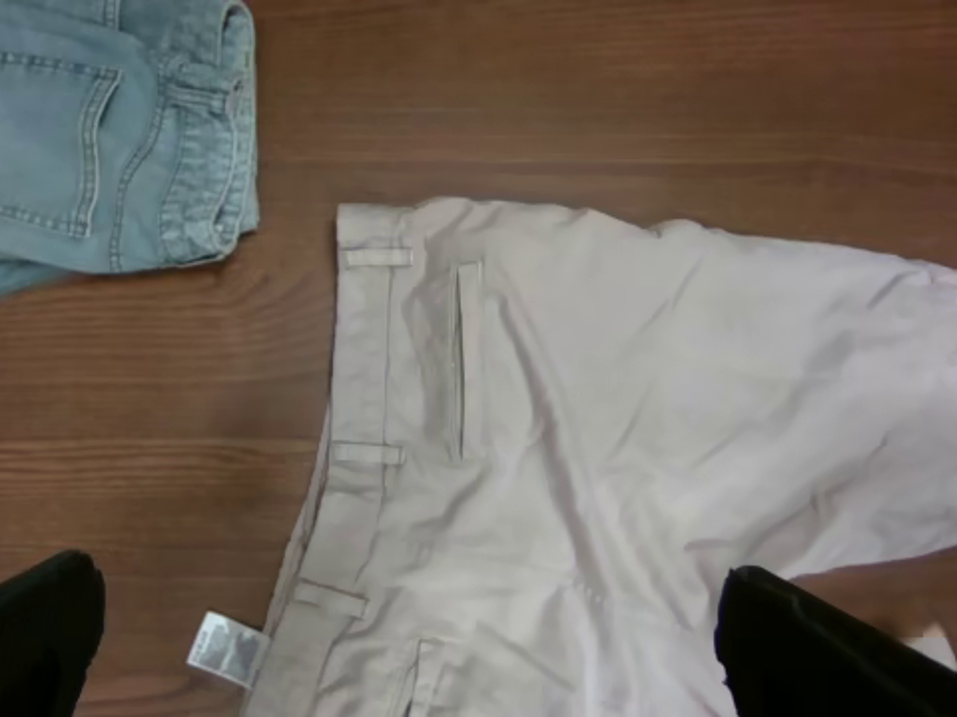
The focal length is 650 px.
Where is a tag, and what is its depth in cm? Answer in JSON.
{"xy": [228, 648], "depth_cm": 44.7}
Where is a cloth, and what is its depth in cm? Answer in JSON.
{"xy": [648, 407], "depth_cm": 49.7}
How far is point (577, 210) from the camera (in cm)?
51.2
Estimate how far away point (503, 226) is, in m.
0.494
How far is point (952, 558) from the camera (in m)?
0.502
